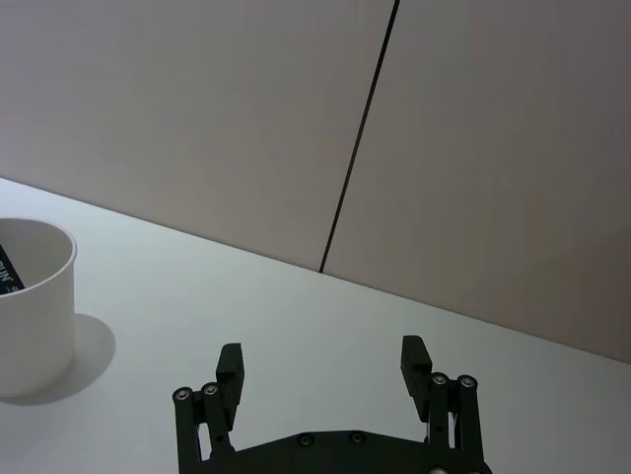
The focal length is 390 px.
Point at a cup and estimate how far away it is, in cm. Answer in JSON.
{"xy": [33, 305], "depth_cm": 24.3}
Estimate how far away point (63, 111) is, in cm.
44.3
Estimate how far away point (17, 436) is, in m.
0.273
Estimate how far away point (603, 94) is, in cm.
32.9
